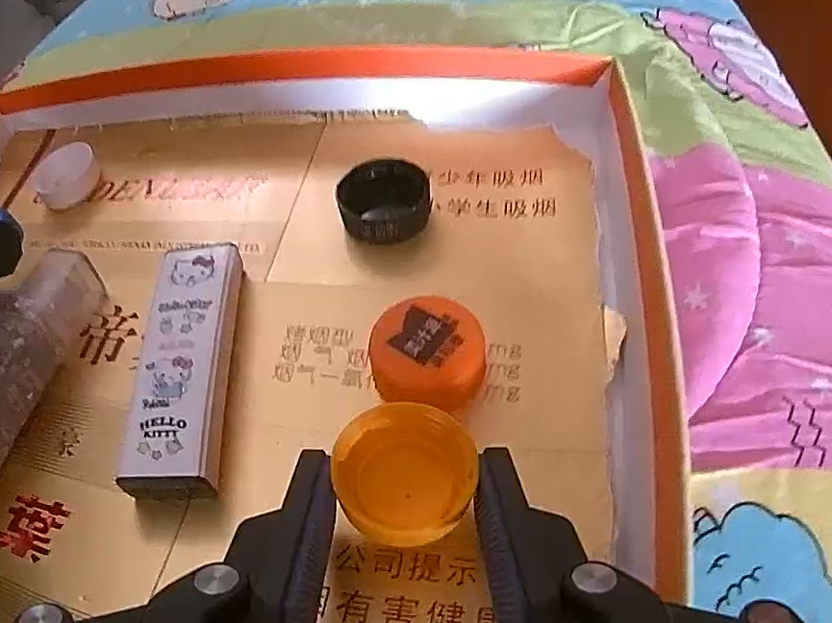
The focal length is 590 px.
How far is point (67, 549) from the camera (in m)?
0.127
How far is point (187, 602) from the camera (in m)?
0.072
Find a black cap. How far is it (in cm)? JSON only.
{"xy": [384, 195], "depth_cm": 19.0}
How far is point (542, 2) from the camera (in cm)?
28.7
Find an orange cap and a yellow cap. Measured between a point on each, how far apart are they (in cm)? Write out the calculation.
Orange cap: at (426, 342), depth ≈ 14.8 cm
Yellow cap: at (405, 464), depth ≈ 12.1 cm
Offset across the image ≈ 2.5 cm
Depth offset = 14.8 - 12.1 = 2.7 cm
Total distance = √(offset across the image² + depth offset²) = √(2.5² + 2.7²) = 3.7 cm
